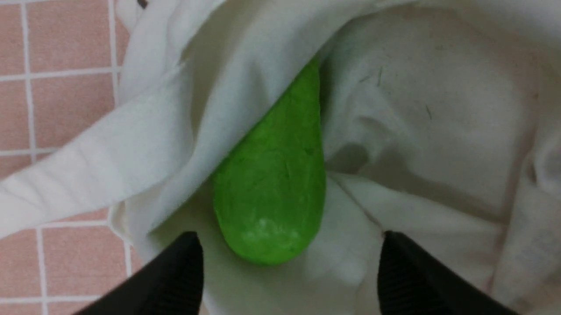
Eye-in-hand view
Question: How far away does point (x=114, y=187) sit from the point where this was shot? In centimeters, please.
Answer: 14.7

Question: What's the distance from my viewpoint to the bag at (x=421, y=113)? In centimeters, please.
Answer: 19.4

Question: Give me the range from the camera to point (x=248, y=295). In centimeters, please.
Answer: 14.8

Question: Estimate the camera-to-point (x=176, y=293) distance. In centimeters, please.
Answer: 9.5

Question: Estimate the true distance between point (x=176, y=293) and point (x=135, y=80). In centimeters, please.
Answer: 7.7

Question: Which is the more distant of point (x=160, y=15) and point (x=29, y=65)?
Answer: point (x=29, y=65)

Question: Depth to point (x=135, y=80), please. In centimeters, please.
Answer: 13.6

